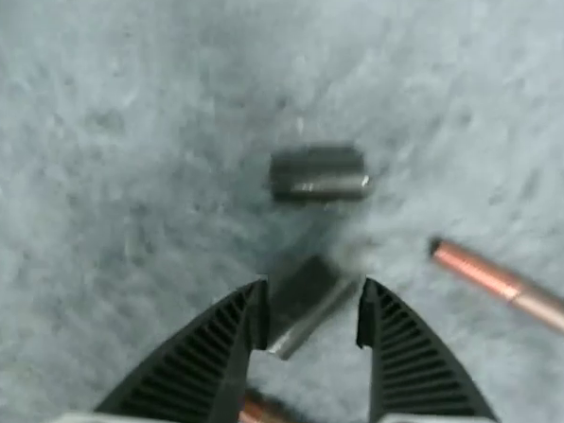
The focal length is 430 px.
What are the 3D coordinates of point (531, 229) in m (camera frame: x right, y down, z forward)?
(0.091, 0.007, 0.152)

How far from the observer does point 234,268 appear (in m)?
0.161

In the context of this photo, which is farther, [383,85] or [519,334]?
[383,85]

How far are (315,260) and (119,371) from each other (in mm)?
81

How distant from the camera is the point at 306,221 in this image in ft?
0.531

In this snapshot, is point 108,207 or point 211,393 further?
point 108,207

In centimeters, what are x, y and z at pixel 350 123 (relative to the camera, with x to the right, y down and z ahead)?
(2.7, -3.5, 16.8)

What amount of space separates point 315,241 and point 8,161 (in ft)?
0.423

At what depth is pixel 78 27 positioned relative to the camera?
19.0 cm

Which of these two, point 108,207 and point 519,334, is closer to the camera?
point 519,334

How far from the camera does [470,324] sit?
0.147 metres

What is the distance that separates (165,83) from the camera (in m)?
0.180

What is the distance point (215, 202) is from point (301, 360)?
0.067m

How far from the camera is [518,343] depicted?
0.473ft

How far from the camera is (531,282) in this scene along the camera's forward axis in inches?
5.83

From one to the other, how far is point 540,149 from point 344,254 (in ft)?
0.275

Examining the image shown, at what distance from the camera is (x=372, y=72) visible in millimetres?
172

